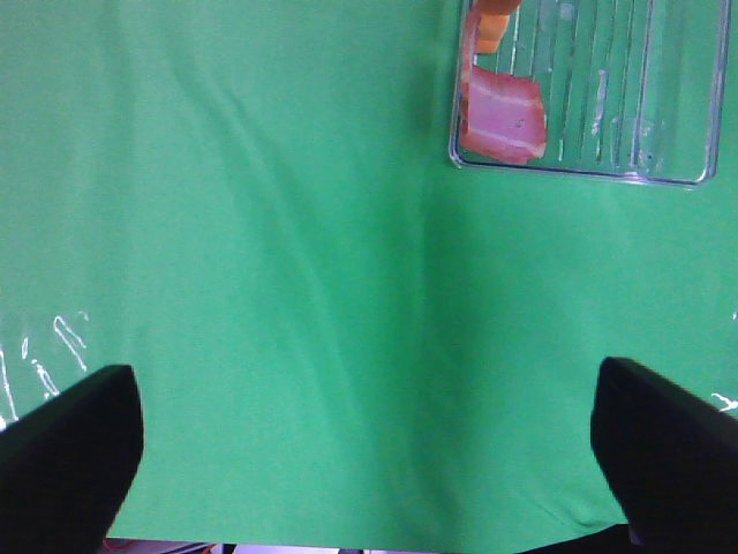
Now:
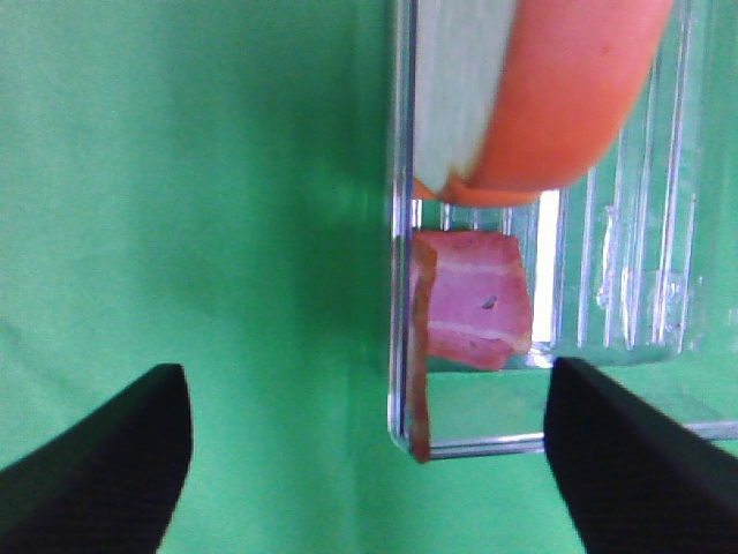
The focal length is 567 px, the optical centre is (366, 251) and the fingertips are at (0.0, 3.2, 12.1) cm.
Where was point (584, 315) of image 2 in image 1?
[581, 141]
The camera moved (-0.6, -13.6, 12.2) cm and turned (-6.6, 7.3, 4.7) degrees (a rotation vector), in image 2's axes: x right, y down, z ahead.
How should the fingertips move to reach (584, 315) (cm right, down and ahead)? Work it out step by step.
Match in image 1: (581, 141)
Lens distortion: small
Without the rotation = (581, 141) rotated by (6.6, -7.3, -4.7) degrees = (495, 63)
Parallax in y = 63 - 315 = -252 px
Pixels from centre = 63 - 251 = -188 px
Depth = (focal length · move down - pixels from centre · move ahead) / parallax = (567 · (-13.6) - (-188) · 12.2) / (-252) = (-7711.2 - (-2293.6)) / (-252) = -5417.6 / (-252) = 21.5 cm
Right of the camera = (x - centre x) · depth / focal length = (584 - 366) · 21.5 / 567 = 8.3 cm
Down from the camera = (y - centre y) · depth / focal length = (315 - 251) · 21.5 / 567 = 2.4 cm
From the fingertips = (right, down, depth) - fingertips = (8.3, 2.4, 21.5) - (0.0, 3.2, 12.1) = (8.3, -0.8, 9.4) cm
Between the fingers? no
